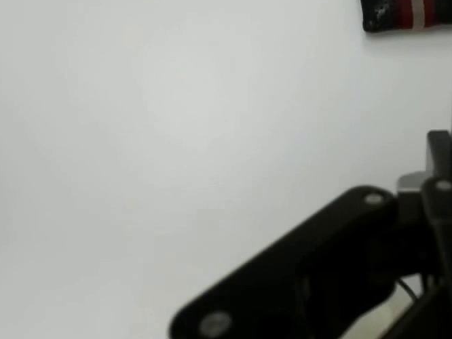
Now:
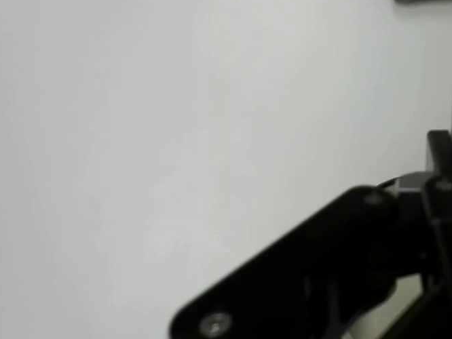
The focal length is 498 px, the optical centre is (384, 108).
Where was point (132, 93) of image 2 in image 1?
[116, 126]
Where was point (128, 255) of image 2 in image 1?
[114, 275]
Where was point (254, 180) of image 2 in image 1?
[221, 212]
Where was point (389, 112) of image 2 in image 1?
[347, 151]
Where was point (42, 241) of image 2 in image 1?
[43, 260]
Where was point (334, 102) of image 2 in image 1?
[297, 140]
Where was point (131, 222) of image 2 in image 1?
[116, 246]
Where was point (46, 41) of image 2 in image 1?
[37, 70]
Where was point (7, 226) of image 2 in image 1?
[14, 245]
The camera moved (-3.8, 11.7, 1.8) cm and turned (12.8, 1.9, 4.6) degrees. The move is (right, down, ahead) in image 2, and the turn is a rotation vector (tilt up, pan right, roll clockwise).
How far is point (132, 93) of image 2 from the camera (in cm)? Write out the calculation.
Same point in image 1: (116, 126)
Lens distortion: small
Without the rotation = (116, 126) rotated by (-12.8, -1.9, -4.6) degrees = (90, 265)
Parallax in y = 265 − 93 = 172 px
Pixels from centre = 265 − 108 = 157 px
Depth = (focal length × move down − pixels from centre × move ahead) / parallax = (498 × 11.7 − 157 × 1.8) / 172 = (5826.6 − 282.6) / 172 = 5544 / 172 = 32.2 cm
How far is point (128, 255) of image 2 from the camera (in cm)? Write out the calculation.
Same point in image 1: (114, 275)
Lens distortion: small
Without the rotation = (114, 275) rotated by (-12.8, -1.9, -4.6) degrees = (80, 442)
Parallax in y = 442 − 255 = 187 px
Pixels from centre = 442 − 108 = 334 px
Depth = (focal length × move down − pixels from centre × move ahead) / parallax = (498 × 11.7 − 334 × 1.8) / 187 = (5826.6 − 601.2) / 187 = 5225.4 / 187 = 27.9 cm
